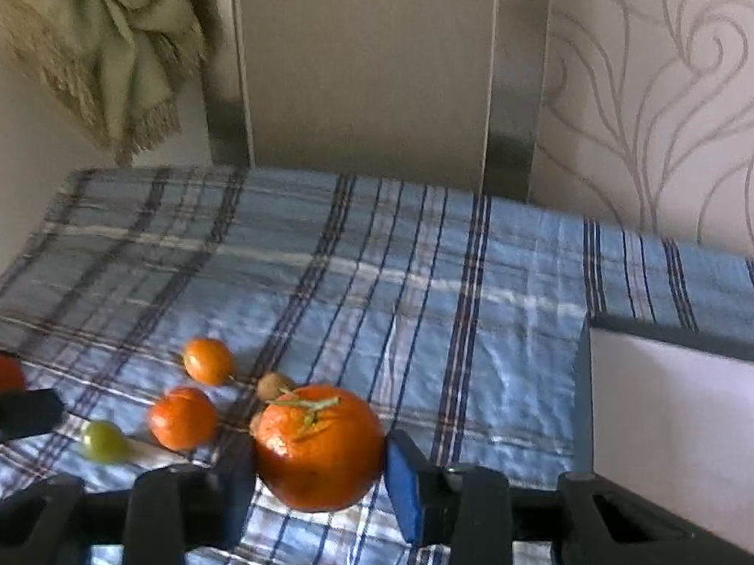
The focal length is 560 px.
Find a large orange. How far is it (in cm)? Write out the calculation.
Location: (317, 437)
Endpoints: (317, 384), (322, 510)
Span in the image = sqrt((322 - 317)^2 + (510 - 384)^2) = 126 px
Actual span: about 3.3 cm
Depth = focal length * actual span / span in the image = 560 * 3.3 / 126 = 14.7 cm
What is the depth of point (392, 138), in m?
0.605
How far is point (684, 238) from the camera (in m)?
0.584
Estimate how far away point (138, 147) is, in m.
0.620
